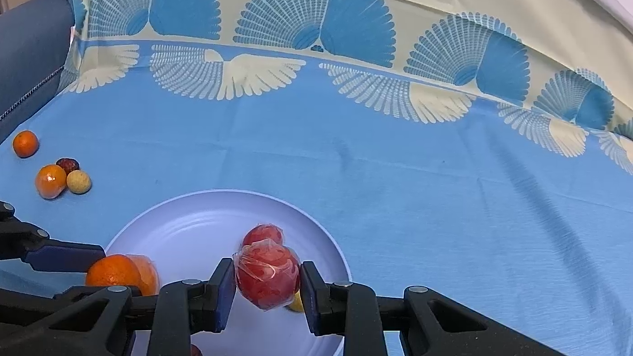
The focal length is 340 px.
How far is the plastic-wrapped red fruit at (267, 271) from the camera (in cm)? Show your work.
Actual size ≈ 3.1 cm
Endpoints: (250, 241), (286, 305)
Size in the image = sqrt((286 - 250)^2 + (305 - 241)^2) = 73 px
Depth = focal length * actual size / size in the image = 340 * 3.1 / 73 = 14.4 cm
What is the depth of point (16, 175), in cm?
35.3
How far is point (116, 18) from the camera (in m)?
0.531
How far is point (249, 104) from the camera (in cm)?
46.9
